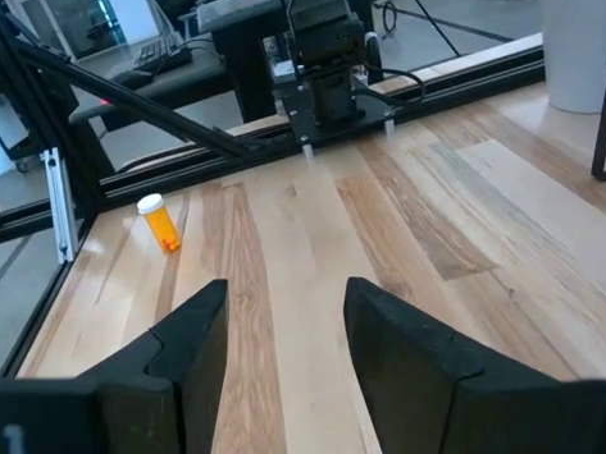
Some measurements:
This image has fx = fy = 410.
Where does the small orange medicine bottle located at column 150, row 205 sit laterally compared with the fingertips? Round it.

left by 11 cm

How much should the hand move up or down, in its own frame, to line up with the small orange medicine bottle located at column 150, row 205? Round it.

down by 7 cm

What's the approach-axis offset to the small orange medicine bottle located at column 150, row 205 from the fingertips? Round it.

31 cm

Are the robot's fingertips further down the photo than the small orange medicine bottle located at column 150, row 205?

yes

